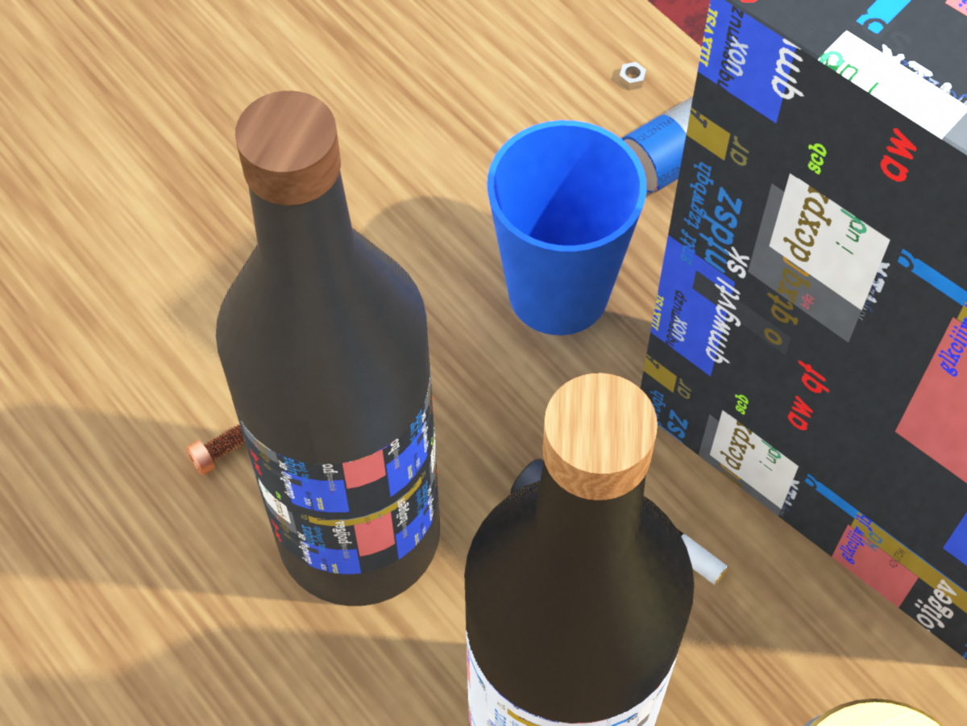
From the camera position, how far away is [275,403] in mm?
550

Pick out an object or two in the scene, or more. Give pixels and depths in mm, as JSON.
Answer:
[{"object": "cup", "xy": [564, 206], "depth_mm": 774}, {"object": "nut", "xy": [632, 70], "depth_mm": 858}]

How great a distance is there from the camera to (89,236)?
0.810 metres

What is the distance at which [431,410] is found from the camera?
62.0cm

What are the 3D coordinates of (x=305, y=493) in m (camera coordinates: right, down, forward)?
(-0.069, 0.050, 0.609)

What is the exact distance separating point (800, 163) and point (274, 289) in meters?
0.182

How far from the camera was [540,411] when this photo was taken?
76.1 cm

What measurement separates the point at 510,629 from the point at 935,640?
0.935 ft

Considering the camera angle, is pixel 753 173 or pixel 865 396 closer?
pixel 753 173

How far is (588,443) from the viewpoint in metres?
0.419

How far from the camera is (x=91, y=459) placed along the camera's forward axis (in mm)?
749

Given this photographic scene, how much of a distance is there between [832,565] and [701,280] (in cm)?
16.9

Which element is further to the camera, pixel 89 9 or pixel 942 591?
pixel 89 9

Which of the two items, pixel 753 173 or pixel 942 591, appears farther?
pixel 942 591

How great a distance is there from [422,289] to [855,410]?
254 millimetres

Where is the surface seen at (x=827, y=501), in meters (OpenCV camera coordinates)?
(0.150, 0.060, 0.690)

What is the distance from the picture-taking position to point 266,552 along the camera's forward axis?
2.383 ft

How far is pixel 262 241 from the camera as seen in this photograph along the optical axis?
1.653 feet
